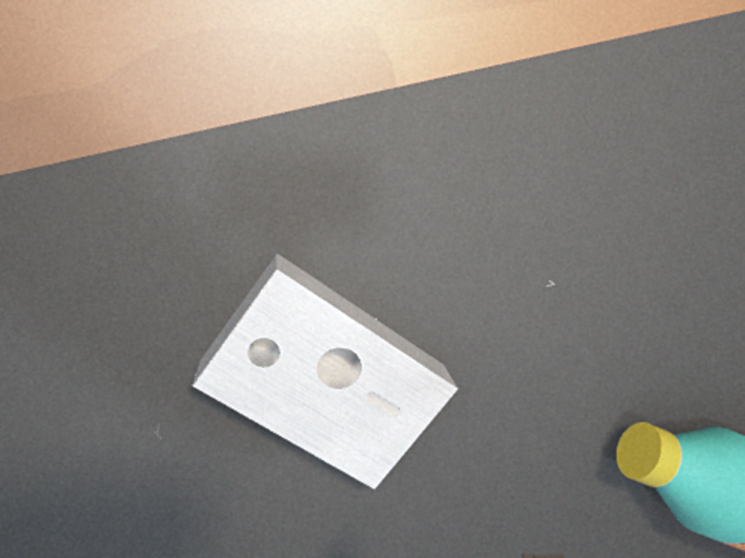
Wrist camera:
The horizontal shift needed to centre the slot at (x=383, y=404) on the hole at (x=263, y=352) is 6.3 centimeters.
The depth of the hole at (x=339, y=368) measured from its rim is 2.1 centimeters.
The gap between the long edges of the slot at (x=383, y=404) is 0.6 centimeters.
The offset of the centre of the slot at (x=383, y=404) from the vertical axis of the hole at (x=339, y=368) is 2.9 centimeters.
